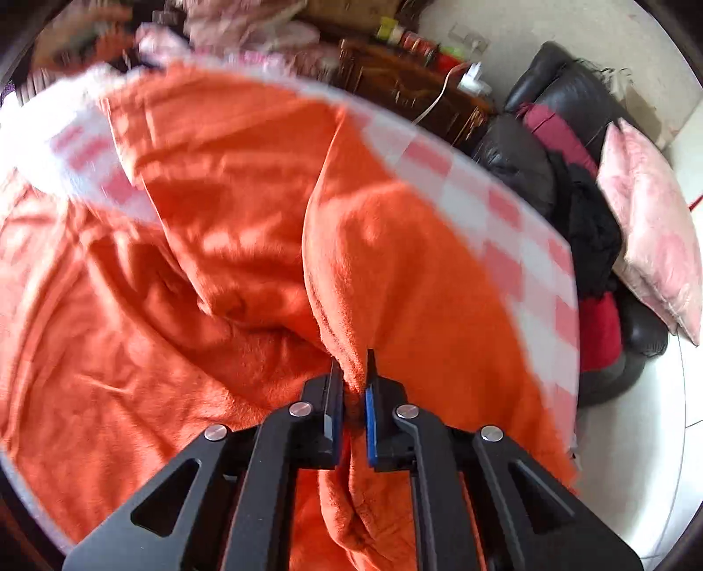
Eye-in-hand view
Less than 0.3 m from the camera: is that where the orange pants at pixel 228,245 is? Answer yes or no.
Yes.
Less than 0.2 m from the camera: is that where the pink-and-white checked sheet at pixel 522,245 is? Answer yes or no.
No.
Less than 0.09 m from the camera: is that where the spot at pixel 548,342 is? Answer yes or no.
No.
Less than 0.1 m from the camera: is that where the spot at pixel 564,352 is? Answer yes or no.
No.
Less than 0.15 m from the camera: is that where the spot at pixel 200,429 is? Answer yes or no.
Yes.
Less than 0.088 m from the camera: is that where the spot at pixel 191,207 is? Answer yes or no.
No.
